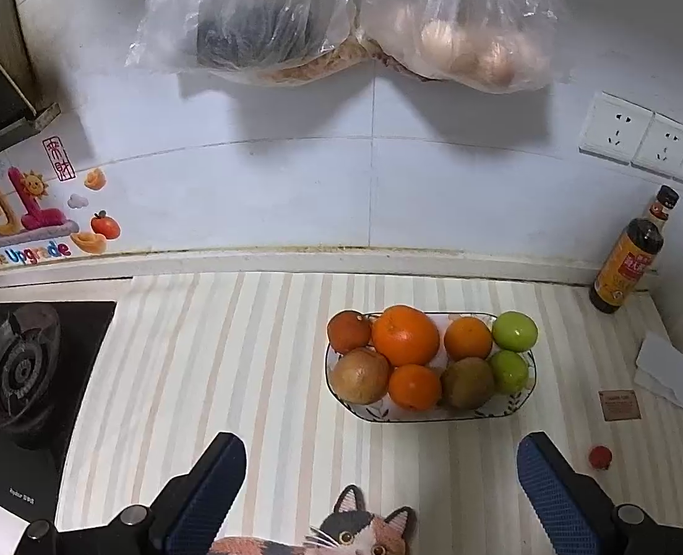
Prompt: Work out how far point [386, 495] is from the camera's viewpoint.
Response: 36.4 centimetres

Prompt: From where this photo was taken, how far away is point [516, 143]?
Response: 40.4 centimetres

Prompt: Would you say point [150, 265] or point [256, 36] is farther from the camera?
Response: point [150, 265]

